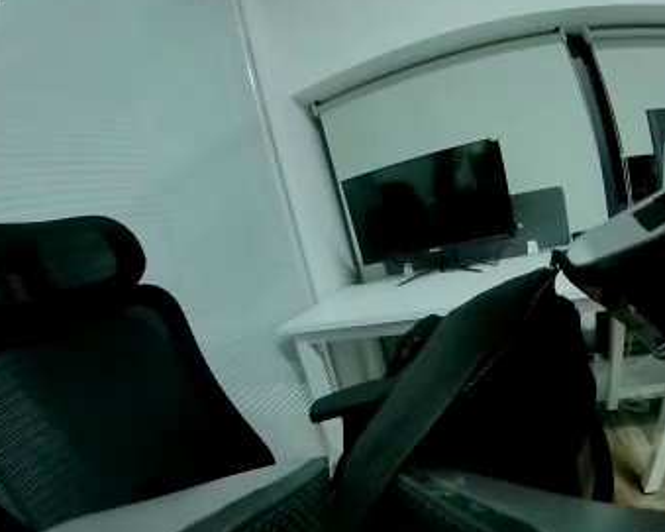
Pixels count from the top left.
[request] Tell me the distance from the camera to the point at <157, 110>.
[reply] About 0.82 m from the camera.
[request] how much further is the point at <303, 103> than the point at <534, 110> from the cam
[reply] 0.45 m.
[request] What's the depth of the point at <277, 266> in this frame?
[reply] The camera is 1.20 m from the point at <277, 266>.
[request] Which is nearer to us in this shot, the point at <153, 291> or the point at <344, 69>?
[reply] The closer one is the point at <153, 291>.
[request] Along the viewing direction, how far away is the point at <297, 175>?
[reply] Depth: 1.46 m.
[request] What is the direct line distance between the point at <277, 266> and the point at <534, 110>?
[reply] Close to 1.43 m.
